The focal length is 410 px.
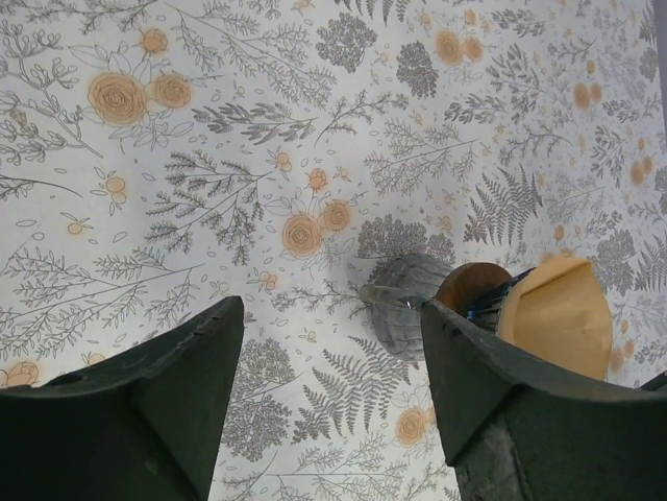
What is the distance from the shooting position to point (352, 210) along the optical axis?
15.87 inches

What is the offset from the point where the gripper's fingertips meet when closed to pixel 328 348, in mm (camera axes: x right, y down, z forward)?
(-4, 70, 239)

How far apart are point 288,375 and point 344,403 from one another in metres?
0.068

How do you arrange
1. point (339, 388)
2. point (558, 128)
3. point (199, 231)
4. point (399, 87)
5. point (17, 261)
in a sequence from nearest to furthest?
1. point (17, 261)
2. point (199, 231)
3. point (339, 388)
4. point (399, 87)
5. point (558, 128)

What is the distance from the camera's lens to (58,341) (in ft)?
0.938

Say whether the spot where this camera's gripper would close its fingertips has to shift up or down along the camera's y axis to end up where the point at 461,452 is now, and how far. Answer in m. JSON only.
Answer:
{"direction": "down", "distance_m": 0.031}

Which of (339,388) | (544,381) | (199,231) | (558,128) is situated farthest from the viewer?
(558,128)

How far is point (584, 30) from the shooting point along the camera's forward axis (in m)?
0.598

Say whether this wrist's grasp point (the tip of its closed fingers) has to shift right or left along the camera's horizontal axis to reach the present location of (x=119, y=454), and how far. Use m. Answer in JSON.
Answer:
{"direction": "left", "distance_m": 0.033}

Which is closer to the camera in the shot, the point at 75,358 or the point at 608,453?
the point at 608,453

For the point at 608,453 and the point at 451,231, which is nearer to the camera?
the point at 608,453

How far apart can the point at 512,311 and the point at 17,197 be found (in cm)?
34.1

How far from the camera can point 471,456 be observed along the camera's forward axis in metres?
0.095

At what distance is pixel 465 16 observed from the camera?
48.1cm

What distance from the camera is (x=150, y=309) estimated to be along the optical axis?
31.4cm

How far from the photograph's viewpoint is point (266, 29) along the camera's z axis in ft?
1.188

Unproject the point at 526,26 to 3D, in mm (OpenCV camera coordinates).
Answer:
(255, -303, 535)

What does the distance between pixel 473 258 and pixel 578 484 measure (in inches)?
17.46

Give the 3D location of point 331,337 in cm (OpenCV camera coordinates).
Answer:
(-0.3, 8.0, 39.0)

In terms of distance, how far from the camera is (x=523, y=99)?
53.0cm

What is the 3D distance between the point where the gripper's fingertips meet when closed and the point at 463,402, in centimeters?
6.2

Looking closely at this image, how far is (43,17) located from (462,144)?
405mm

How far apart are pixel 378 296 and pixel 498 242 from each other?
0.237 metres

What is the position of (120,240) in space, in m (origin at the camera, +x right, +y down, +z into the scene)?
(-0.162, -0.010, 0.305)

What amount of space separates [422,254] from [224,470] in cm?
27.2

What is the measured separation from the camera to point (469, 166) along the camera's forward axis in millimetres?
481

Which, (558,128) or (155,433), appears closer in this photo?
(155,433)
